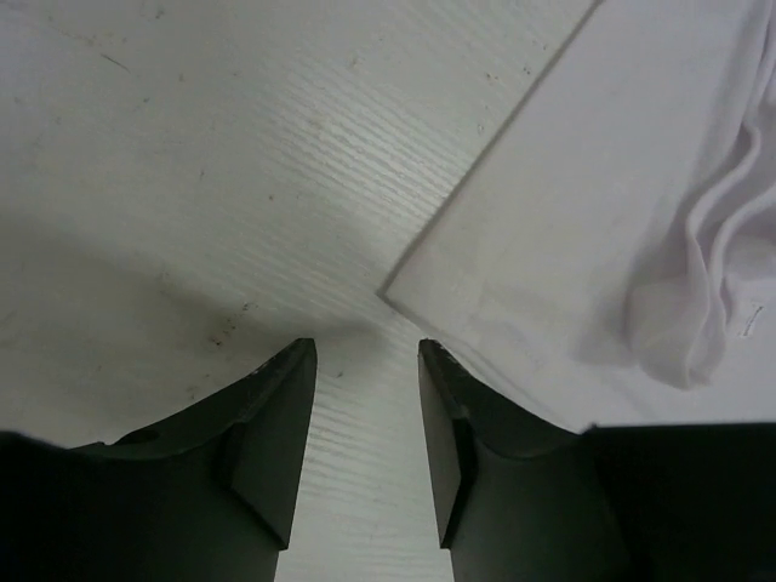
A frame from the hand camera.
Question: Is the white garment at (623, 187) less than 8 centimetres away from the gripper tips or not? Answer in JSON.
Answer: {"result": false}

